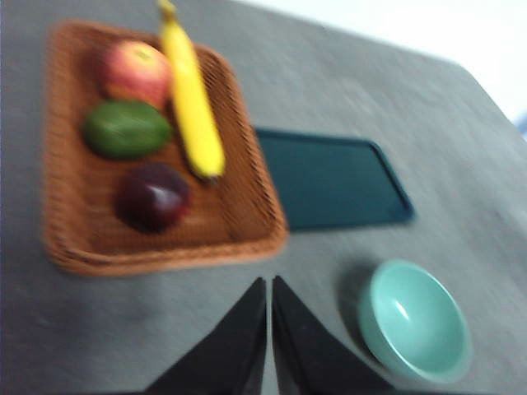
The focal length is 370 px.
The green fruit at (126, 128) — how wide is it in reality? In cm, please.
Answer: Around 5.3 cm
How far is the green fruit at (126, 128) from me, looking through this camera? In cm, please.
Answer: Around 34.3 cm
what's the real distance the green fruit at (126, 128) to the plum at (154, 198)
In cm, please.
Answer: Around 8.3 cm
